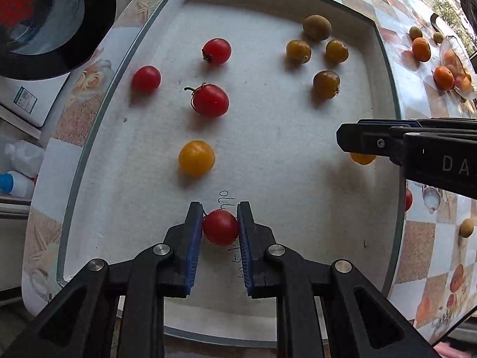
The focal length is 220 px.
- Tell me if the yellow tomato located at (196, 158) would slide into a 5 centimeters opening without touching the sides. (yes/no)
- Yes
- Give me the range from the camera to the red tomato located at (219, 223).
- 11.4 centimeters
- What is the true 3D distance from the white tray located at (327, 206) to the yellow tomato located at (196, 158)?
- 9.7 centimeters
